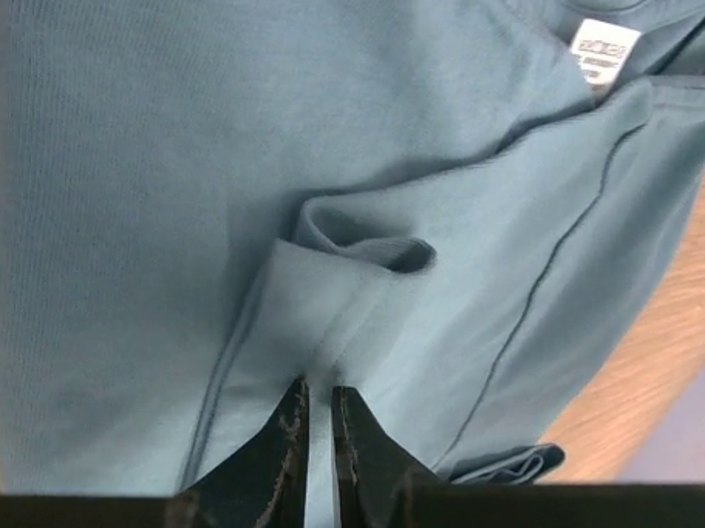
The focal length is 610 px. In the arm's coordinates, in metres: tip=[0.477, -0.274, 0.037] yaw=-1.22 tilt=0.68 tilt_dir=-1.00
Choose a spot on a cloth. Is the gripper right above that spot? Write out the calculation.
Cloth: pixel (337, 164)
Going straight down, the gripper lands at: (311, 377)
Gap right in the image ≈ 0.013 m
Gap up in the image ≈ 0.053 m
Image right, in the arm's axes = (cos(yaw), sin(yaw)) = (cos(-1.22), sin(-1.22)) = (0.344, -0.939)
Image up, in the arm's axes = (-sin(yaw), cos(yaw)) = (0.939, 0.344)
Move = gap right * image right + gap up * image up = 0.013 * (0.344, -0.939) + 0.053 * (0.939, 0.344) = (0.054, 0.006) m
Goal = tip + move = (0.477, -0.274) + (0.054, 0.006) = (0.531, -0.268) m
Distance to move = sqrt(0.054^2 + 0.006^2) = 0.054 m
Lined up (within 0.02 m)? 0.054 >= 0.02, so no
